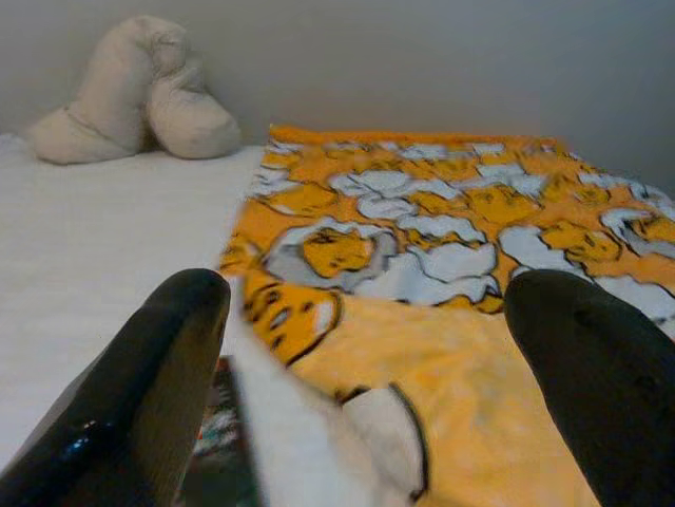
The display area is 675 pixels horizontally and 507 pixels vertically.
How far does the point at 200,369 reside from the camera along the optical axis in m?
0.083

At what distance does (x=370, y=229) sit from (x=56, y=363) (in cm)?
41.2

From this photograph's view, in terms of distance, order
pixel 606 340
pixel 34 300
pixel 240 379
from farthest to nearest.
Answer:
1. pixel 34 300
2. pixel 240 379
3. pixel 606 340

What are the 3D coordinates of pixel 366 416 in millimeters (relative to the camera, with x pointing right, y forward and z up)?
(22, 308, -120)

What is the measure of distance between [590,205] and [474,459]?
61.4cm

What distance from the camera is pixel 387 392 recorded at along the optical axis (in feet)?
1.014

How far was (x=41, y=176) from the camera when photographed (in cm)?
88.9

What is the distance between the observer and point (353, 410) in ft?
1.055

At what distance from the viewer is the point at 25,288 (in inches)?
20.02

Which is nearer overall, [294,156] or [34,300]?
[34,300]

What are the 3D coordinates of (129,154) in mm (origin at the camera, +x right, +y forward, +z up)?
(-498, 1021, 231)

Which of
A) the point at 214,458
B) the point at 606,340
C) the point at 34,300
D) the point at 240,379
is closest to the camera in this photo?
the point at 606,340

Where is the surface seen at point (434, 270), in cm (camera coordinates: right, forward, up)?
(12.2, 52.9, -2.5)

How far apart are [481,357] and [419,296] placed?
5.78 inches

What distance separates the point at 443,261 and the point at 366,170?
390 mm

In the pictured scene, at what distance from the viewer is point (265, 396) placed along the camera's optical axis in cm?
35.7

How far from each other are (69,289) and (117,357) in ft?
1.724

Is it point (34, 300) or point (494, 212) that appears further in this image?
point (494, 212)

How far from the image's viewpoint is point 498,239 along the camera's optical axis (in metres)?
0.608

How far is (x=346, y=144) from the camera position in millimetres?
1070

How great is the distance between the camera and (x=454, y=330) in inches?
14.31

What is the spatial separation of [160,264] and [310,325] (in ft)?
0.868

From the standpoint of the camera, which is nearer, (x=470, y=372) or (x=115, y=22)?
(x=470, y=372)
